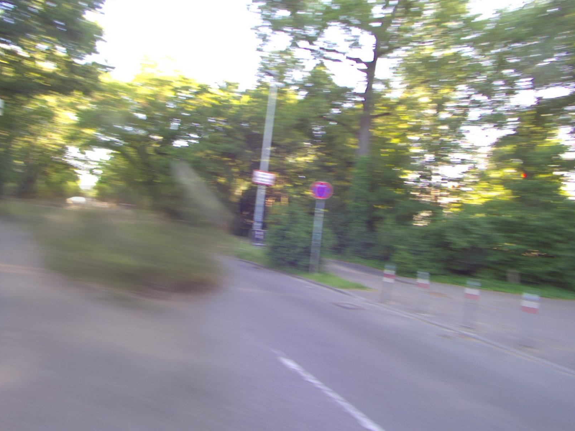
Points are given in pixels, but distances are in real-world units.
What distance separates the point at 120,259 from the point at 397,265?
11.7 metres

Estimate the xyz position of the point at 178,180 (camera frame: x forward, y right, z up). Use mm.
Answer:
(27119, -8461, 2607)

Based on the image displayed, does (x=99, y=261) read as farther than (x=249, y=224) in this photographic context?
No

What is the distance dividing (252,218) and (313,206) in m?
12.5

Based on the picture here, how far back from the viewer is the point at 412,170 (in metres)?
18.9

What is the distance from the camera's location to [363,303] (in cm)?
903

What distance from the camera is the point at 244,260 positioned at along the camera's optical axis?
51.7 feet

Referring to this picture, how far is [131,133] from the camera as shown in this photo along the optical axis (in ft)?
133

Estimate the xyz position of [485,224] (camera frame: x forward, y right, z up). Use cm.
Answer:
(1542, 836, -37)

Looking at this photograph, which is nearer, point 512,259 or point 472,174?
point 512,259

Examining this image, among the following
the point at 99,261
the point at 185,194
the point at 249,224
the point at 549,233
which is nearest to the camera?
the point at 99,261

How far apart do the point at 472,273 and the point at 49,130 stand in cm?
6218

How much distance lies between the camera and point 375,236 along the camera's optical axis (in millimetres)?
19782

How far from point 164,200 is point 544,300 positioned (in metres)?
29.8

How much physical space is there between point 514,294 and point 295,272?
29.6ft

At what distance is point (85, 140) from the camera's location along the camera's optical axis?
120ft

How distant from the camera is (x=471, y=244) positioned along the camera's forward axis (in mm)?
15670

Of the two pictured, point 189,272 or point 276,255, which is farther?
point 276,255

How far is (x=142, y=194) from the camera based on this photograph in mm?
46814

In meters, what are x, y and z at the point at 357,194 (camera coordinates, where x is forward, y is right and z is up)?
(20.31, 3.91, 1.16)

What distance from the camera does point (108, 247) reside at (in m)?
13.2

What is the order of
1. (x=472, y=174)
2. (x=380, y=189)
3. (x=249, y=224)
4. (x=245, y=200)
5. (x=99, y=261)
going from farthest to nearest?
1. (x=245, y=200)
2. (x=249, y=224)
3. (x=380, y=189)
4. (x=472, y=174)
5. (x=99, y=261)

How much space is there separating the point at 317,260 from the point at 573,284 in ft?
37.4
